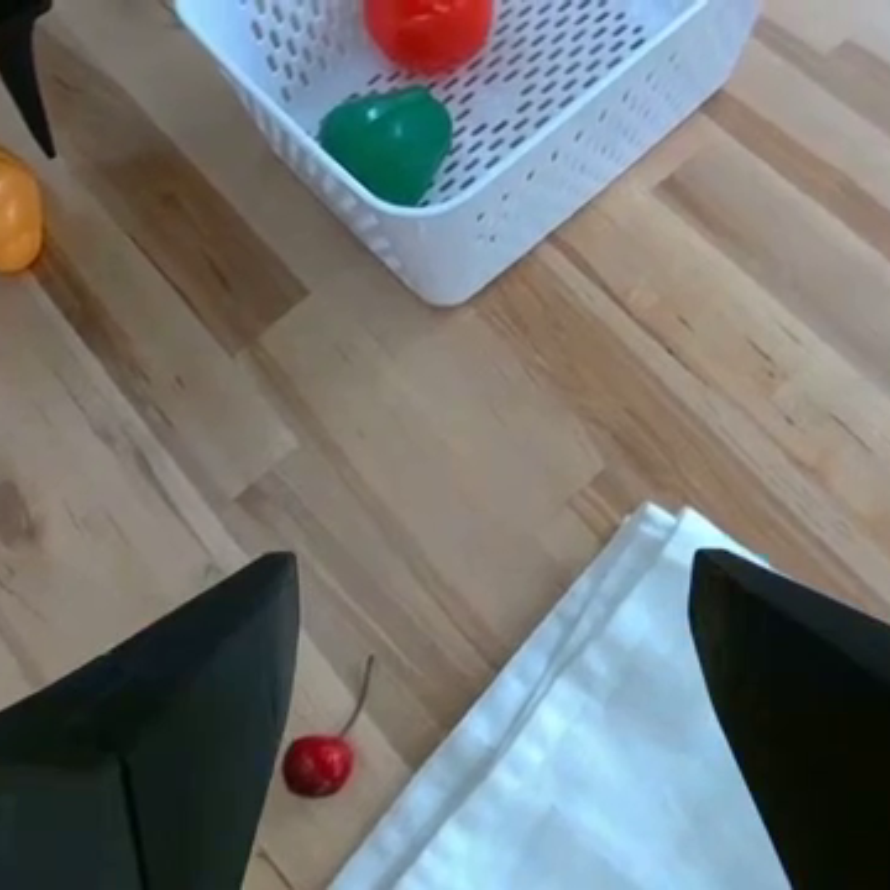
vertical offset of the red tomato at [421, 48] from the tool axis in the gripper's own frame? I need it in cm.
9.4 up
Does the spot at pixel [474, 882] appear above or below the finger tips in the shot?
below
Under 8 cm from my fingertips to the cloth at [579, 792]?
no
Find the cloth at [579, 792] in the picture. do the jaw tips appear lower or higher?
higher
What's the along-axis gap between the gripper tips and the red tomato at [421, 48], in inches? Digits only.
10.7
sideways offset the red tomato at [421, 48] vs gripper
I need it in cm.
1.4 left
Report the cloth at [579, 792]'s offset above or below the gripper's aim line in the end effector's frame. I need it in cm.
14.0 down
